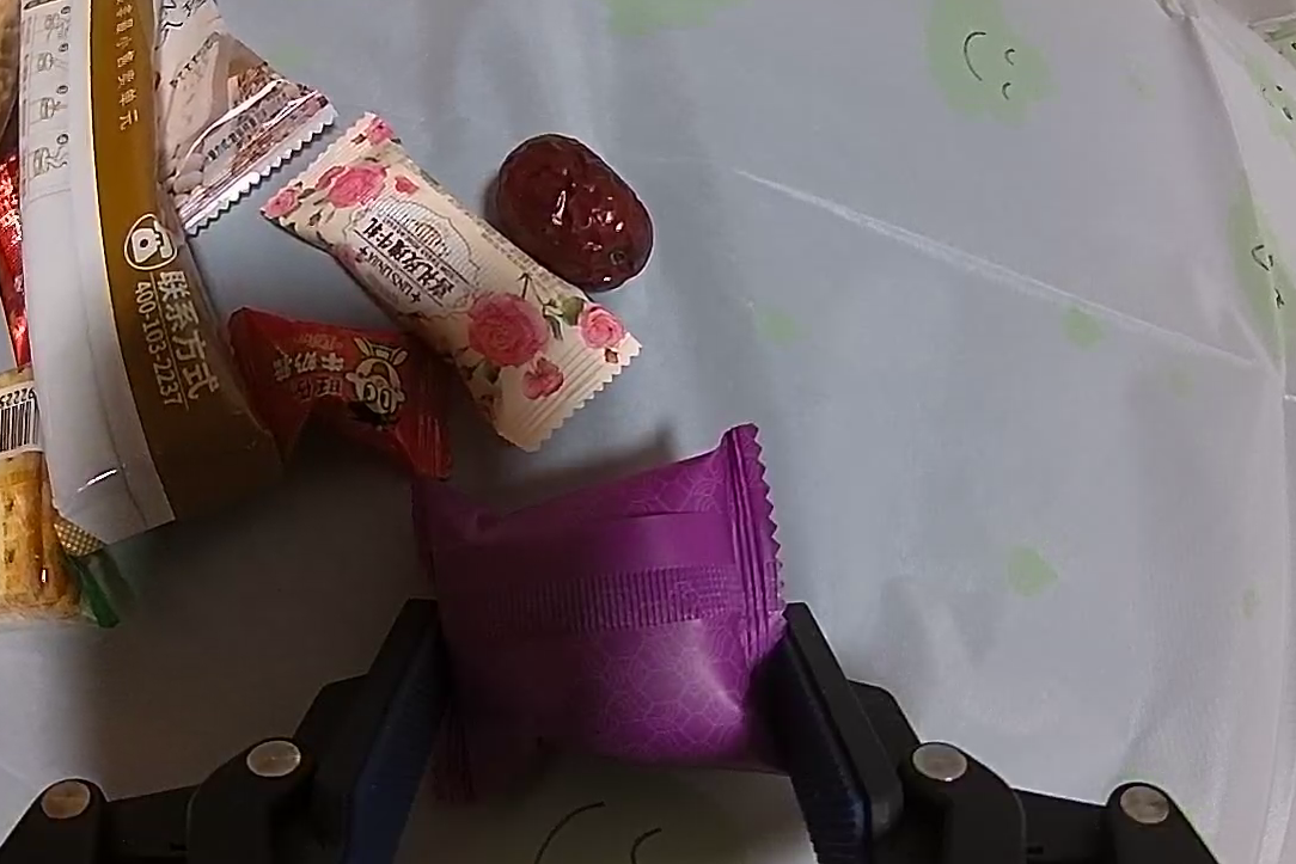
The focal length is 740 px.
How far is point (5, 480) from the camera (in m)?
0.101
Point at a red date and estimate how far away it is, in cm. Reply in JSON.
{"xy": [574, 210], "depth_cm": 12.6}
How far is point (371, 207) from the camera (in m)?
0.128
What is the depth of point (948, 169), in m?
0.157
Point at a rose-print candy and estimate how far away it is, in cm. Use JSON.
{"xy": [466, 282], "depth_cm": 12.4}
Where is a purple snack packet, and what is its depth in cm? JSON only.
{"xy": [622, 605], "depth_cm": 9.4}
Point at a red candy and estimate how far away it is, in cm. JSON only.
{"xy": [347, 390], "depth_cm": 11.4}
